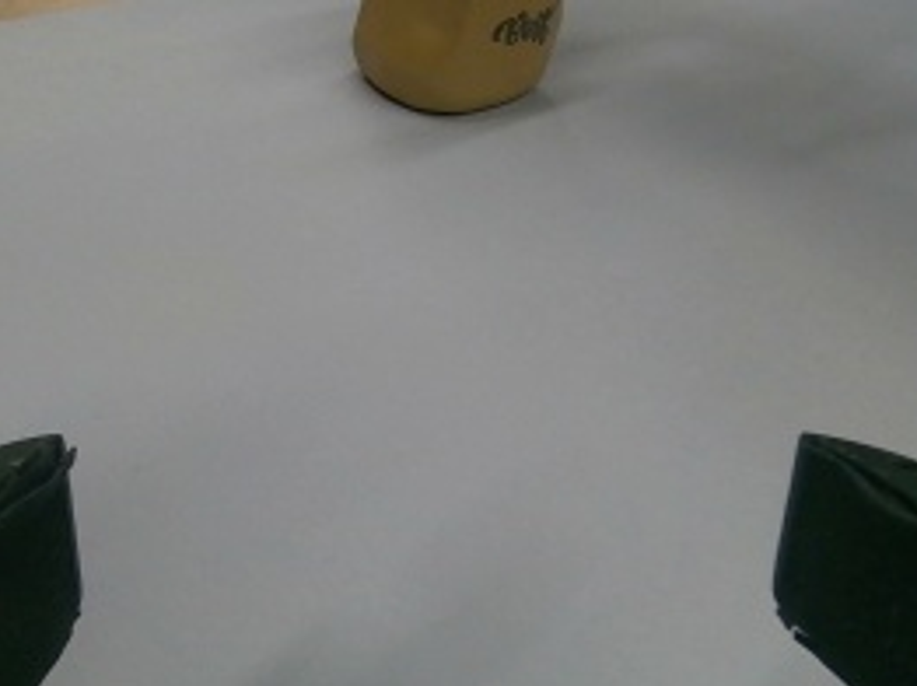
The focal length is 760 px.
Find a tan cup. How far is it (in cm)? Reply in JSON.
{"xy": [453, 54], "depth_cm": 28.6}
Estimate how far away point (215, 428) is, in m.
0.18
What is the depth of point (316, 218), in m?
0.25
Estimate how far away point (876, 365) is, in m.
0.22
